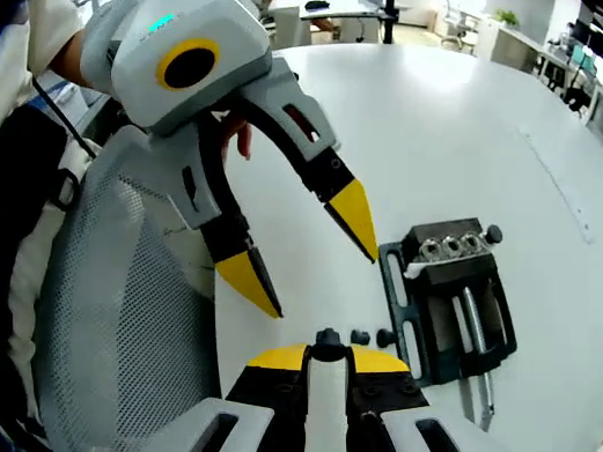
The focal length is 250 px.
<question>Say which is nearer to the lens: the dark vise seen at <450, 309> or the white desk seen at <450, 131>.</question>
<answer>The dark vise.</answer>
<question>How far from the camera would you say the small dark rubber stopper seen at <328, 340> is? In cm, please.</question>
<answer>~12.1cm.</answer>
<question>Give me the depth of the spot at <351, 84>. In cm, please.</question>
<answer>~44.1cm.</answer>
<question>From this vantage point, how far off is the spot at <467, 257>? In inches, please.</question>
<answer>~7.4in.</answer>
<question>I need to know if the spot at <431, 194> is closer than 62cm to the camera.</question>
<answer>Yes.</answer>
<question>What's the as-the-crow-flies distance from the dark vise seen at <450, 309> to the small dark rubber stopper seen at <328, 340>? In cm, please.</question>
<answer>~13.9cm.</answer>
